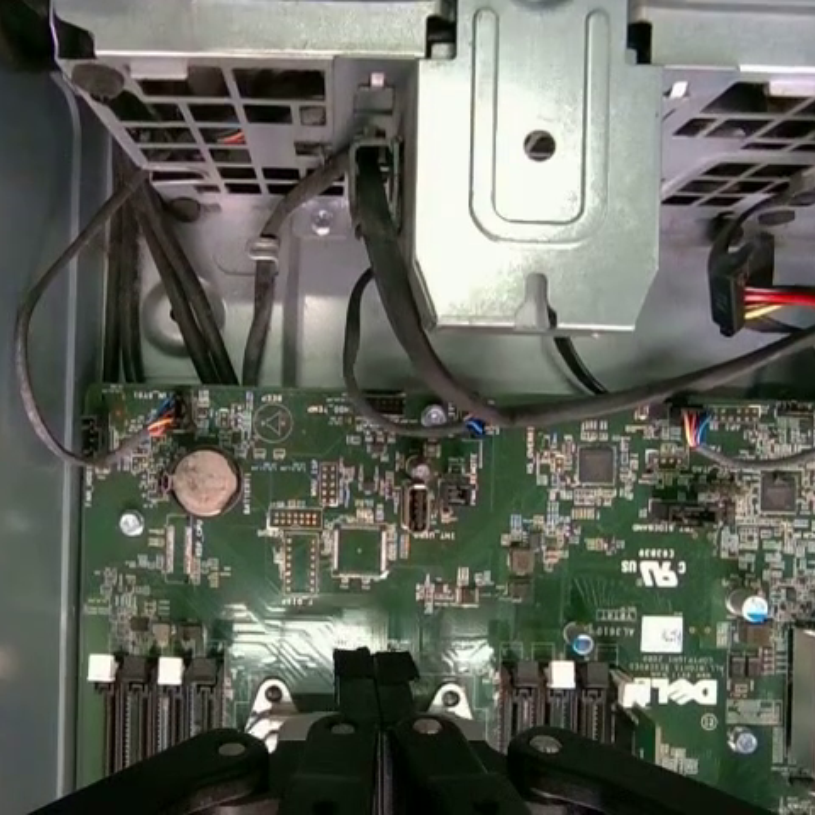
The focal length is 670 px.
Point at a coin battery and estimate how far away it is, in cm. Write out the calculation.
Location: (206, 484)
Edge pixels: (180, 458), (228, 506)
Span in the image = sqrt((228 - 180)**2 + (506 - 458)**2) = 68 px
Real span ~ 2.1 cm
Depth = focal length * real span / span in the image = 670 * 2.1 / 68 = 20.7 cm
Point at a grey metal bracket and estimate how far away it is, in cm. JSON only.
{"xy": [537, 170], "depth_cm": 13.0}
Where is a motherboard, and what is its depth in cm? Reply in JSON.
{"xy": [469, 544], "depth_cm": 21.2}
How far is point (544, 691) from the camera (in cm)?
20.3
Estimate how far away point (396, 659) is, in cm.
14.8
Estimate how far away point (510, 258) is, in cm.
13.0
